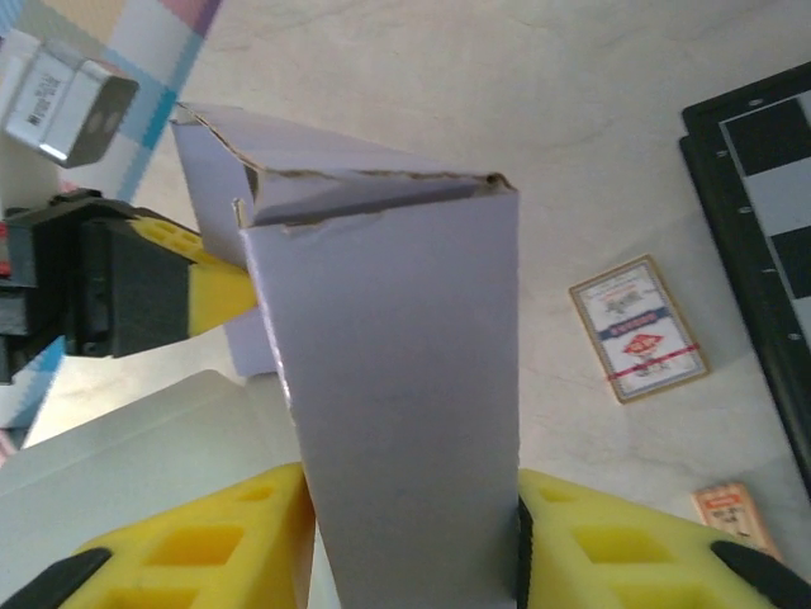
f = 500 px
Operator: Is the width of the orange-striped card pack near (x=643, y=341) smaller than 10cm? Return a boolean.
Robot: true
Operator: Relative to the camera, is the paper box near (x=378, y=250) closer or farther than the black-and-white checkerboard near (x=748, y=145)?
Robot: closer
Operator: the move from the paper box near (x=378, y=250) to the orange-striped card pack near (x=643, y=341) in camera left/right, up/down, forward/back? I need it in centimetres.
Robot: 16.4cm right, 3.0cm down, 27.1cm forward
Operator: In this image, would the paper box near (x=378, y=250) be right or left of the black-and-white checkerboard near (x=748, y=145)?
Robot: left
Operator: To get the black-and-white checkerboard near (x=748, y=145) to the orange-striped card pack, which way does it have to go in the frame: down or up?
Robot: down
